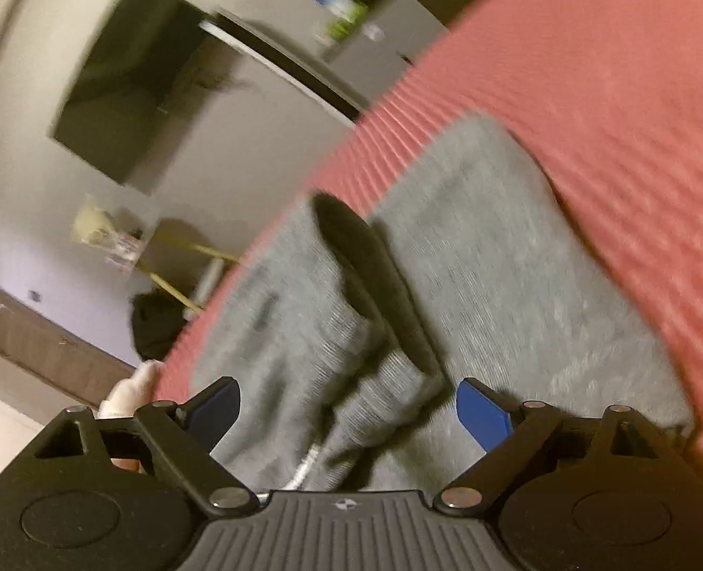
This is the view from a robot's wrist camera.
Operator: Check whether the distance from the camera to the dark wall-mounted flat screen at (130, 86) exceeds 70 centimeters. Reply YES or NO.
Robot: YES
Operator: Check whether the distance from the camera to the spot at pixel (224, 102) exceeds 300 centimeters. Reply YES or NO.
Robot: NO
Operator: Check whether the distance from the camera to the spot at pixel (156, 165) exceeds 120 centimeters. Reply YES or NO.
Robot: YES
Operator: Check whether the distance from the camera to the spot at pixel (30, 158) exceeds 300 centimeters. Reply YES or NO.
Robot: NO
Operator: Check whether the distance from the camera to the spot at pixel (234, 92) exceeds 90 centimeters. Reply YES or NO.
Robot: YES
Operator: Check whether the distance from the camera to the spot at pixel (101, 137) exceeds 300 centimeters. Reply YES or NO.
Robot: NO
